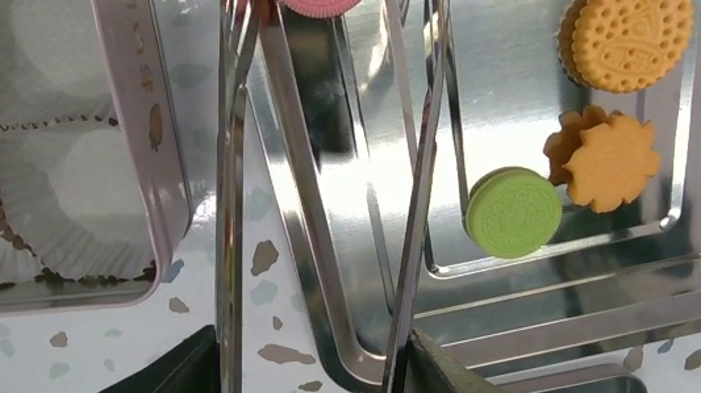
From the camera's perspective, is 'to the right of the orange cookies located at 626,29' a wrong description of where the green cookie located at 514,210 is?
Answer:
yes
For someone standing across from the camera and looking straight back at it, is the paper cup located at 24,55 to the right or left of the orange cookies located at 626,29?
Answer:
right
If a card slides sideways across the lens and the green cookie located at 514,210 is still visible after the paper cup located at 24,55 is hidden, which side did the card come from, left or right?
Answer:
left
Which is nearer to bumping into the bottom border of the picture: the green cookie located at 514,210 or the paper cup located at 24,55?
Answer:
the green cookie
